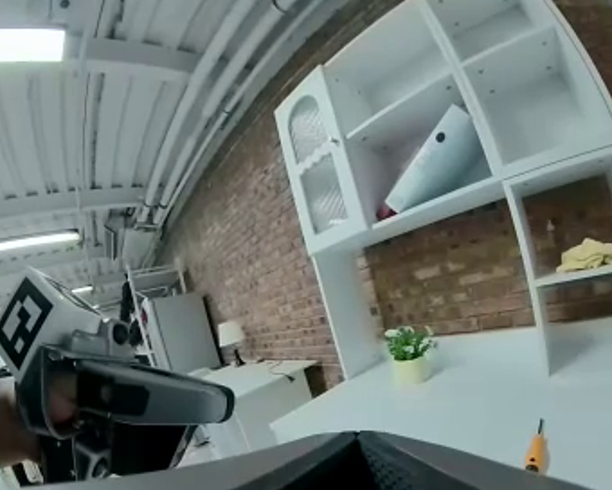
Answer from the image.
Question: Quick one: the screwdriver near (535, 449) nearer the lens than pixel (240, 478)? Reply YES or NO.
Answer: NO

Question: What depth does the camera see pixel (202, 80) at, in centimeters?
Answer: ~160.2 cm

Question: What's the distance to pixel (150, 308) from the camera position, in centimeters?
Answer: ~250.9 cm

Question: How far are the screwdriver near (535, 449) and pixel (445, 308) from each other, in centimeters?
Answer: ~73.2 cm

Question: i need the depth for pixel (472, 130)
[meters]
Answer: ~0.629 m

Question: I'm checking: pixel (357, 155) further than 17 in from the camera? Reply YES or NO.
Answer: YES

